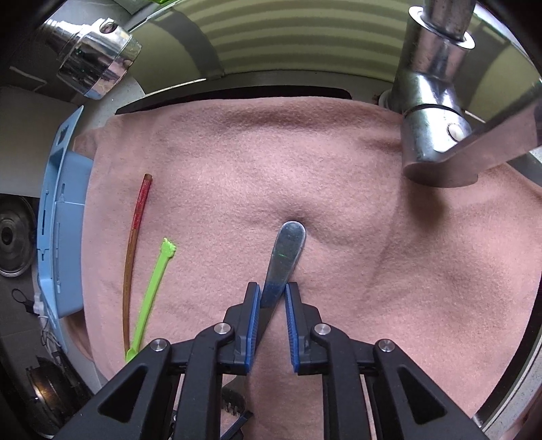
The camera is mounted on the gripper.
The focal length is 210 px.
1. how far is the fork handle located at <288, 244> from the chrome faucet located at <434, 129> in real life
(in inches)
3.8 in.
2. If I drew a straight line from the point at <295, 181> to the point at <283, 292>, how long would it be (inches)?
2.6 in.
3. What's the depth of the fork handle located at <288, 244> in this frame (inches)?
4.6 in.
4. Depth ordering question: the chrome faucet located at <434, 129> in front of the point at <283, 292> relative to the camera?
Yes.
5. Compute the norm of the vector from the point at <428, 154> to the point at <246, 265>. (in inches)
4.5 in.
6. Going by depth from the camera, is the point at <428, 154> the nearer one relative to the point at <295, 181>?
Yes.
